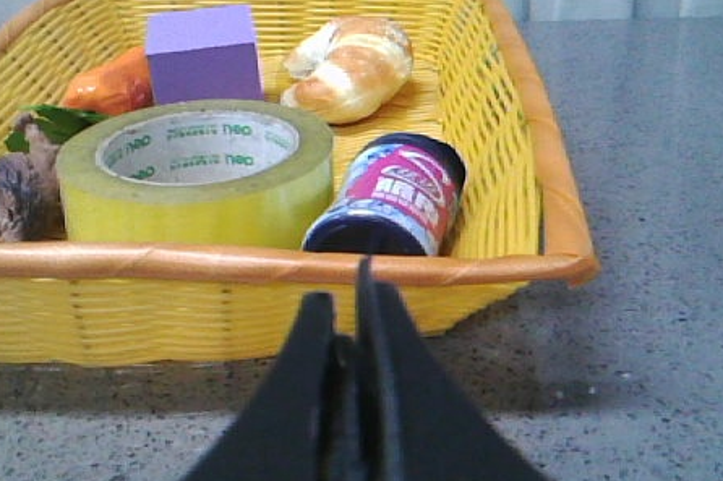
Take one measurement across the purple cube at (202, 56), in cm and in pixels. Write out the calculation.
True span ≈ 5.9 cm
Endpoints: (149, 62), (257, 50)
Apparent span = √((257 - 149)² + (62 - 50)²) = 109 px
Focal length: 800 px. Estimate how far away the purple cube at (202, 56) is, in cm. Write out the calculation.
Depth = focal length · true span / apparent span = 800 · 5.9 / 109 = 43.3 cm
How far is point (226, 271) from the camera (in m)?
0.228
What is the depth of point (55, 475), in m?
0.236
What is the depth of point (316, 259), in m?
0.227
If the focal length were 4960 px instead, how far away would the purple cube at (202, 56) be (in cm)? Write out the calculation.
Depth = focal length · true span / apparent span = 4960 · 5.9 / 109 = 268.5 cm
